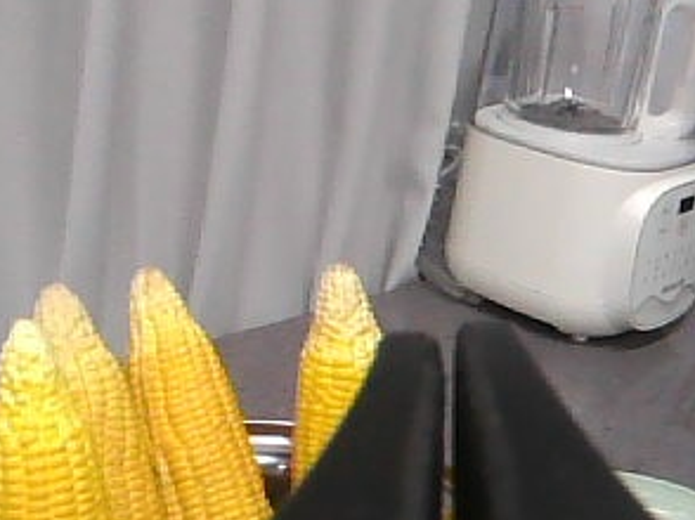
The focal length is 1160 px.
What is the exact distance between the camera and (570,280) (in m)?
0.99

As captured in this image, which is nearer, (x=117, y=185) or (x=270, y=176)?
(x=117, y=185)

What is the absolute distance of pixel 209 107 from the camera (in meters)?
0.87

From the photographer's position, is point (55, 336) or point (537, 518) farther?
point (55, 336)

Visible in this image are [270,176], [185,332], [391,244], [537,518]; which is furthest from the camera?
[391,244]

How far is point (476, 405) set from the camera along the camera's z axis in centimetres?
10.1

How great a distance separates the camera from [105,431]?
46.4 centimetres

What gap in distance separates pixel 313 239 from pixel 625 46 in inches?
12.77

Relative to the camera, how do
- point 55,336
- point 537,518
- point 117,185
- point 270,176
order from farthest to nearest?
point 270,176 → point 117,185 → point 55,336 → point 537,518

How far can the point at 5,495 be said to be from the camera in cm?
39.4

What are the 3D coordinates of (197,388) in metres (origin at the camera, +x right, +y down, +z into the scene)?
(-0.061, 0.052, 0.500)

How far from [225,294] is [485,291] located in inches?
9.48

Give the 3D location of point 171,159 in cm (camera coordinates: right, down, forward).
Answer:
(-13.1, -7.4, 87.7)

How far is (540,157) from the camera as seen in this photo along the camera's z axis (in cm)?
98.4

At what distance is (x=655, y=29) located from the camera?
997mm

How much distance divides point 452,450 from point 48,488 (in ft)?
1.02

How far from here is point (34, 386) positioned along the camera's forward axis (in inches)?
15.76

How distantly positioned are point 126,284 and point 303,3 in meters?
0.25

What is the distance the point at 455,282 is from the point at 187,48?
0.37 metres

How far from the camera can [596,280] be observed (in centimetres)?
98.2

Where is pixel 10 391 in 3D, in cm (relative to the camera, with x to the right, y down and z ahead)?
(-10.9, 4.2, 40.1)

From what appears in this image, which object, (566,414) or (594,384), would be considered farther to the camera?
(594,384)

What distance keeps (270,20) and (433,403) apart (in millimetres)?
796
